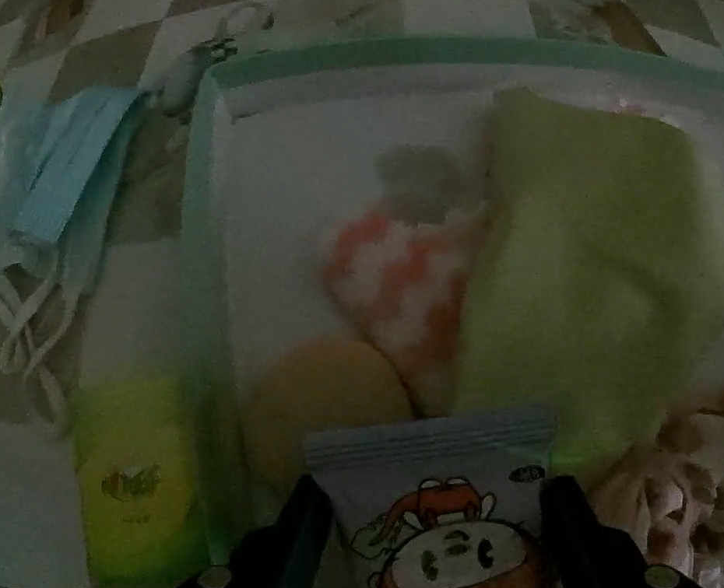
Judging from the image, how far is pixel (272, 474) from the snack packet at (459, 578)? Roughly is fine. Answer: 0.06 m
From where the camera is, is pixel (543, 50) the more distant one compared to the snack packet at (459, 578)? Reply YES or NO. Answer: YES
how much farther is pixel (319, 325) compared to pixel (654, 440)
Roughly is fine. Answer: 0.03 m
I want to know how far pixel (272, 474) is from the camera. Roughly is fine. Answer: 0.13 m
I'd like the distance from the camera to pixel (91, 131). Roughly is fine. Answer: 0.16 m
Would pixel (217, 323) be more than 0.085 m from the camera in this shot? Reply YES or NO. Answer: YES
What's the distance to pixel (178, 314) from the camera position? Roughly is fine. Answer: 0.15 m
